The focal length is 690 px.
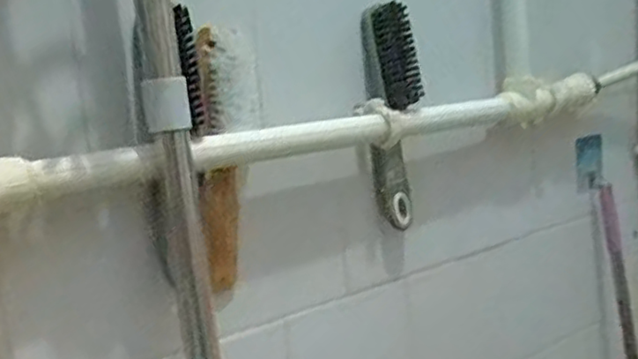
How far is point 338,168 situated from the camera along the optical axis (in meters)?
0.66

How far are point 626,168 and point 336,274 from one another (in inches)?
20.75

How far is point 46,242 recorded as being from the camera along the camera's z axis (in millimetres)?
492

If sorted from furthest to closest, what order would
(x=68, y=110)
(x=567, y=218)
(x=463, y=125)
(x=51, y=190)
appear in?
1. (x=567, y=218)
2. (x=463, y=125)
3. (x=68, y=110)
4. (x=51, y=190)

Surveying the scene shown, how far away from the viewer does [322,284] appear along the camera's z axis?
654mm

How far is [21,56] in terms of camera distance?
0.48m

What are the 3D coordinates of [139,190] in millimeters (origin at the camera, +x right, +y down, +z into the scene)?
(-131, 8, 509)

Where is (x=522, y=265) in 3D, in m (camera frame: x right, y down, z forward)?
(0.265, 0.113, 0.897)

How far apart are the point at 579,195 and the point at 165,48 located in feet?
2.04

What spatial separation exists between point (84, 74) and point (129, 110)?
4.0 centimetres

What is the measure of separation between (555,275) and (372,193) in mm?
371

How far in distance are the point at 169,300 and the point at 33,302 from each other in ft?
0.33

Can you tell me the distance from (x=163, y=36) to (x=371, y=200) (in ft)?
0.93

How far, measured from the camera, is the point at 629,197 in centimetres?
98.6

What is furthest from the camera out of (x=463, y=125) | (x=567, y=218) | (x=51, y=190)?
(x=567, y=218)

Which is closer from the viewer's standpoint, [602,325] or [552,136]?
[552,136]

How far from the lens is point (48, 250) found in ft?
1.62

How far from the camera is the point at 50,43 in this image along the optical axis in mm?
489

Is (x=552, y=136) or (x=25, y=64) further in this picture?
(x=552, y=136)

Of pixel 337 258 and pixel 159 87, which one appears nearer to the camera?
pixel 159 87

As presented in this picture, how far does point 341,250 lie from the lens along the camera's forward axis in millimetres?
652

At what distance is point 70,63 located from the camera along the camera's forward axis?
49.8cm

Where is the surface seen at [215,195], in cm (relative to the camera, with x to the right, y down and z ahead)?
(-8.3, 1.3, 55.9)
